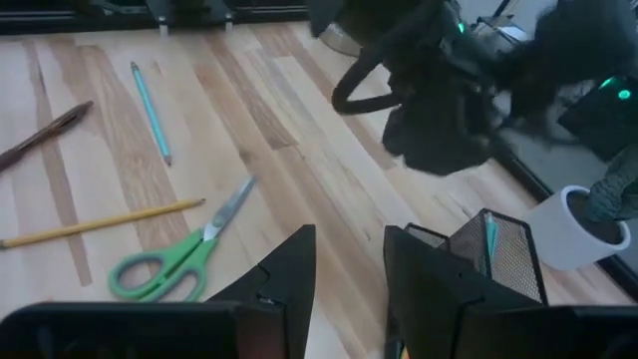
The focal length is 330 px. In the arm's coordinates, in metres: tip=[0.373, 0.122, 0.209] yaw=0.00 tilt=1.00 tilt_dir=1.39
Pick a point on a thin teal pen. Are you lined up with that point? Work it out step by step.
Thin teal pen: at (158, 133)
Spot straight below the gripper: (263, 345)
Offset right in the image ≈ -0.151 m
Offset up in the image ≈ 0.226 m
Image right, in the arm's axes = (cos(yaw), sin(yaw)) = (cos(0.00), sin(0.00)) = (1.000, 0.000)
Image up, in the arm's axes = (-sin(yaw), cos(yaw)) = (0.000, 1.000)
Move = offset right × image right + offset up × image up = -0.151 × (1.000, 0.000) + 0.226 × (0.000, 1.000) = (-0.151, 0.226) m
Target = tip + move = (0.373, 0.122) + (-0.151, 0.226) = (0.222, 0.348) m
Distance to move = √((-0.151)² + 0.226²) = 0.272 m
Lined up (within 0.02 m)? 0.272 ≥ 0.02, so no
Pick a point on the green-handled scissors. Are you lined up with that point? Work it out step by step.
Green-handled scissors: at (182, 258)
Spot straight below the gripper: (263, 345)
Offset right in the image ≈ -0.086 m
Offset up in the image ≈ 0.071 m
Image right, in the arm's axes = (cos(yaw), sin(yaw)) = (cos(0.00), sin(0.00)) = (1.000, 0.000)
Image up, in the arm's axes = (-sin(yaw), cos(yaw)) = (0.000, 1.000)
Move = offset right × image right + offset up × image up = -0.086 × (1.000, 0.000) + 0.071 × (0.000, 1.000) = (-0.086, 0.071) m
Target = tip + move = (0.373, 0.122) + (-0.086, 0.071) = (0.287, 0.193) m
Distance to move = √((-0.086)² + 0.071²) = 0.112 m
Lined up (within 0.02 m)? 0.112 ≥ 0.02, so no
